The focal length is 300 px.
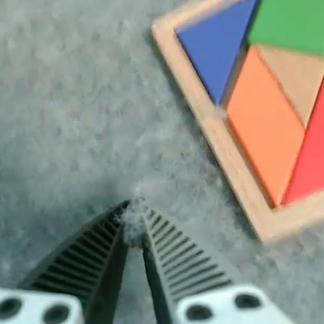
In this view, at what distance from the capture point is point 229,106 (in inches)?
5.72

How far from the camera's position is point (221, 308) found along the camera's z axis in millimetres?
72

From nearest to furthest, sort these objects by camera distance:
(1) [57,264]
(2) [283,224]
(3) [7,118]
(1) [57,264], (2) [283,224], (3) [7,118]

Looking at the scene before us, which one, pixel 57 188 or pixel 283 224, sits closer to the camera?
pixel 283 224

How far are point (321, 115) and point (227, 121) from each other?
0.039 meters

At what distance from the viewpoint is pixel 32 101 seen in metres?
0.180

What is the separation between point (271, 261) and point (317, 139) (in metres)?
0.055

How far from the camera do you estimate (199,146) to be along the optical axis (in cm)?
15.3

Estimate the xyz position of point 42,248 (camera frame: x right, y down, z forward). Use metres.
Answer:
(-0.063, 0.045, 0.157)

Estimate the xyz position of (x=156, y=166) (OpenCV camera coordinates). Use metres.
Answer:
(-0.003, 0.002, 0.155)

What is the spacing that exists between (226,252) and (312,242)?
0.036 meters

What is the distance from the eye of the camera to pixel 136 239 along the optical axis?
4.57 inches

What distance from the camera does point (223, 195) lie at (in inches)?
5.68

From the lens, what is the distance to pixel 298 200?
0.429 ft

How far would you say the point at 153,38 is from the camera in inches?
6.83

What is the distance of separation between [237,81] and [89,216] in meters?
0.099

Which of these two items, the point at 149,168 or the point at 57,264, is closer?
the point at 57,264
